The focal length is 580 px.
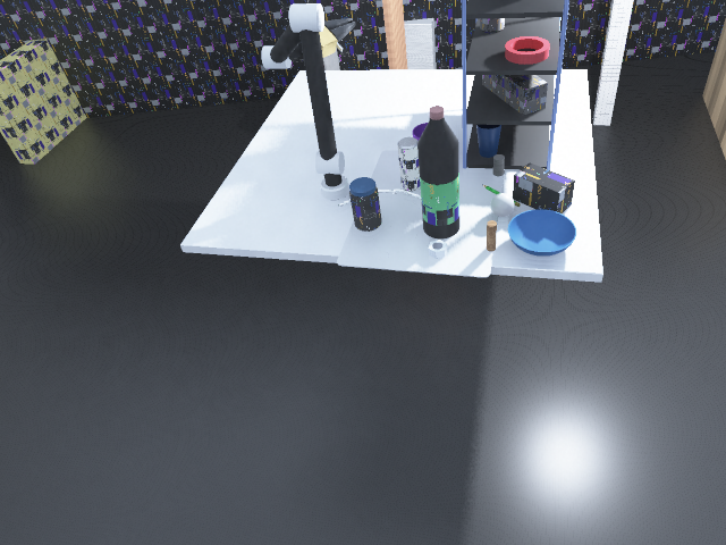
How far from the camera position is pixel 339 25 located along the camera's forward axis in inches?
63.36

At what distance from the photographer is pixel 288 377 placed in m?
2.214

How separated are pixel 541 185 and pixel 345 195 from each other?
50.1 centimetres

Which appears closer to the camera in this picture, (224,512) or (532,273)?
(532,273)

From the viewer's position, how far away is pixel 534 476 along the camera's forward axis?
1.805 meters

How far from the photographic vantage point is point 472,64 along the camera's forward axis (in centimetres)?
139.1

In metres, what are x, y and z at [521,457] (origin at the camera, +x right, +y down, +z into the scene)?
(0.514, 0.598, 1.857)

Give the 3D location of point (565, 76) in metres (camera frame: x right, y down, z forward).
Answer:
(0.662, -0.639, 1.863)

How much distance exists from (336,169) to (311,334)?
1.039 m

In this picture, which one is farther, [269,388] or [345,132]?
[269,388]

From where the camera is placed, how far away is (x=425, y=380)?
2.120m

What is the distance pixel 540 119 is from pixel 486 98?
0.589ft

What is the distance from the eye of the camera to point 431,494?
1.809m

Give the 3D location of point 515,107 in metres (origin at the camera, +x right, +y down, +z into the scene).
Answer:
(0.390, -0.421, 1.462)

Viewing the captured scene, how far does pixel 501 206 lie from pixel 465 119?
10.30 inches

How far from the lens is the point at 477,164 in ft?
5.063

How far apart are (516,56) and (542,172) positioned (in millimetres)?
279

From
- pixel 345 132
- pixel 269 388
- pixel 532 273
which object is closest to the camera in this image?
pixel 532 273

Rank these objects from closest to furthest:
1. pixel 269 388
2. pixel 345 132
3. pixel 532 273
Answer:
pixel 532 273
pixel 345 132
pixel 269 388

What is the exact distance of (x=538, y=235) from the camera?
1.322m

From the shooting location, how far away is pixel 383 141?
5.611 ft

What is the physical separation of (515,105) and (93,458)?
182.3 cm
